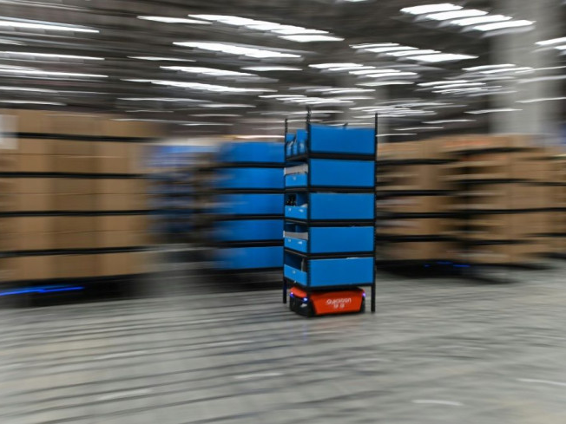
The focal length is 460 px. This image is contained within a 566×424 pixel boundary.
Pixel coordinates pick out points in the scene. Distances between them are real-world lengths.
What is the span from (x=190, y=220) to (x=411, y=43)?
8.20 meters

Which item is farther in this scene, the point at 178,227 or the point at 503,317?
the point at 178,227

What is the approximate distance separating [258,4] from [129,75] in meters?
6.42

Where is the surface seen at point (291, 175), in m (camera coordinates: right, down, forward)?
(0.10, -0.43, 5.33)

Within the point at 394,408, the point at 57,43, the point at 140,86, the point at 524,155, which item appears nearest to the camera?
the point at 394,408

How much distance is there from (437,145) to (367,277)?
332cm

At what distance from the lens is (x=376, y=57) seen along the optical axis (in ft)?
46.1

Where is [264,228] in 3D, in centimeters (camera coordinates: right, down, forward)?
(-26, 23, 646)

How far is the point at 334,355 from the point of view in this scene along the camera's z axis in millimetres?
3636

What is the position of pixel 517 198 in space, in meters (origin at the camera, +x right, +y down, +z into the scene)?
(3.59, -0.21, 6.94)

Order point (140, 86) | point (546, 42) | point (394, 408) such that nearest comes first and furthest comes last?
point (394, 408), point (546, 42), point (140, 86)

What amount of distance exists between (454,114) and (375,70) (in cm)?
935

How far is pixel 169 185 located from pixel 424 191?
566 centimetres

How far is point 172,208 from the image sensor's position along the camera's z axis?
9.63 m

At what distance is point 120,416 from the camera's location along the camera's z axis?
267 centimetres

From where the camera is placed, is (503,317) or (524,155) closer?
(503,317)

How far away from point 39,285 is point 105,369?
8.77 feet

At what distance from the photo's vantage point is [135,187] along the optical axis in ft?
19.1

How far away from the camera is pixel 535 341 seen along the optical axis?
13.2ft

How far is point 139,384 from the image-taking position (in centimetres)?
311

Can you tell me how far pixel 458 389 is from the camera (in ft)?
9.84

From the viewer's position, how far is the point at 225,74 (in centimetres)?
1478

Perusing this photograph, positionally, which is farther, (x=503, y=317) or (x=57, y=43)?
(x=57, y=43)
